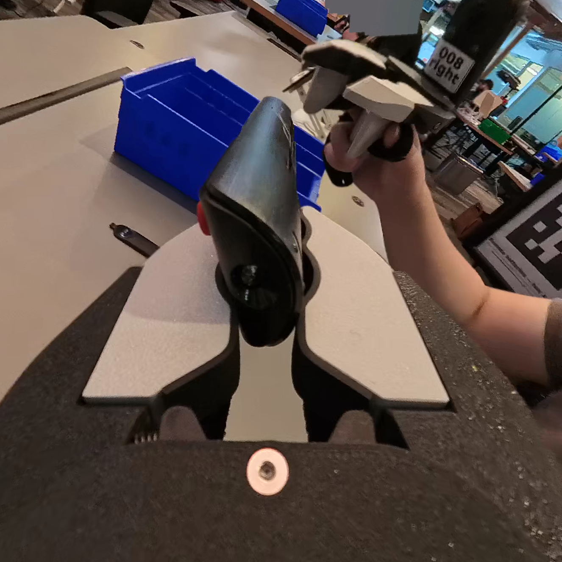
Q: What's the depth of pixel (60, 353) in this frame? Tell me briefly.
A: Approximately 71 mm.
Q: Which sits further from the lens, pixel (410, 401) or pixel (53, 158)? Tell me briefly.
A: Looks like pixel (53, 158).
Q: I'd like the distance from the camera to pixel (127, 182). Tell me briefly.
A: 404 mm or so.
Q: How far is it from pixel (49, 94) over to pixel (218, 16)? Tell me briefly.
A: Just about 1233 mm.
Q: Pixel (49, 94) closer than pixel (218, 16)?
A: yes
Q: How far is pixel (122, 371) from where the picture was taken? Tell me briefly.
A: Estimated at 69 mm.
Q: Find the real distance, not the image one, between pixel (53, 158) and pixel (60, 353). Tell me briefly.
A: Around 396 mm, point to point.
